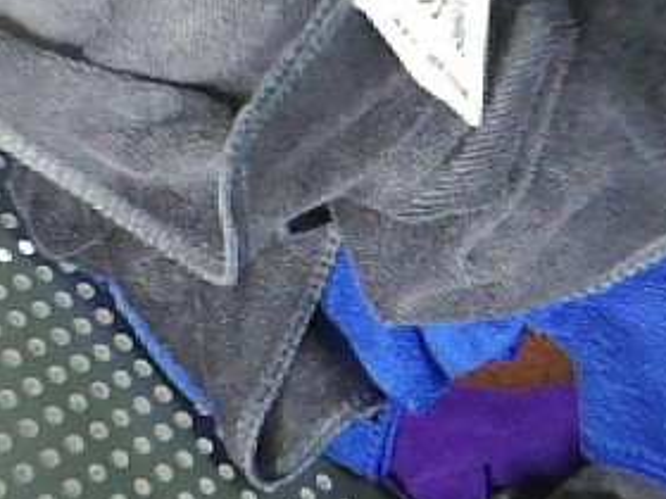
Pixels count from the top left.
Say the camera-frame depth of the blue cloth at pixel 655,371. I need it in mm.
The depth is 281 millimeters.
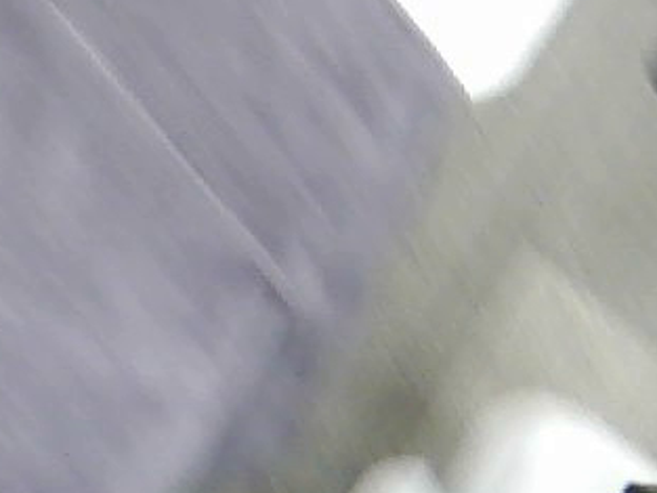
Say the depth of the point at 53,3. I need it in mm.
The depth is 409 millimeters.
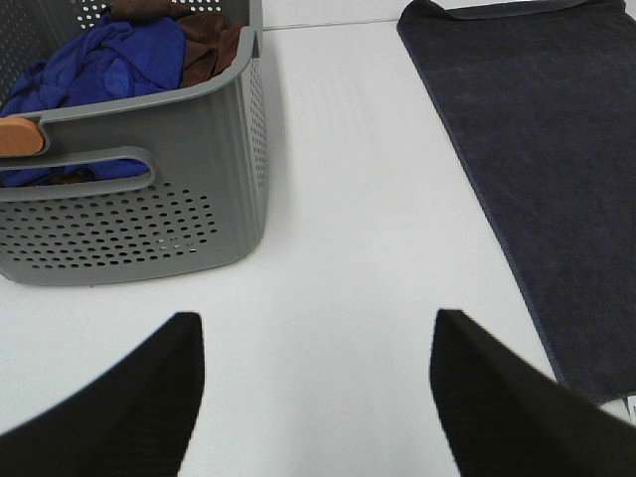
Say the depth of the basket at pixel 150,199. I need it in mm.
The depth is 341 millimeters.
